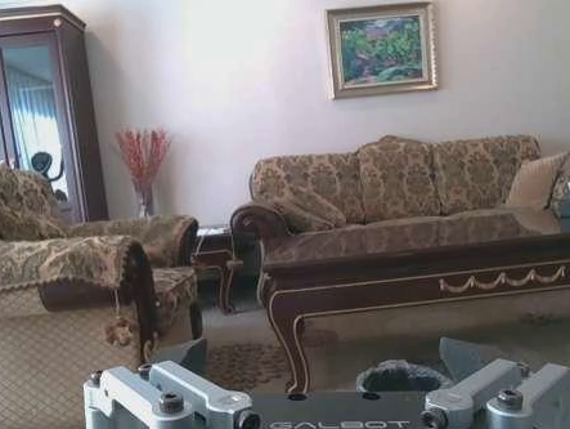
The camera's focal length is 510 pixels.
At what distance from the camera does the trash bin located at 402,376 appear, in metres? Around 1.33 m.
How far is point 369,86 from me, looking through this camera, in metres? Approximately 3.80 m.
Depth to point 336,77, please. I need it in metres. Estimated at 3.79 m.
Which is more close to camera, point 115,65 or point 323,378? I'd say point 323,378.
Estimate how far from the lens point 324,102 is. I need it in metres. Point 324,102 sits about 3.81 m away.
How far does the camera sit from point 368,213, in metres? 3.52 m, roughly.
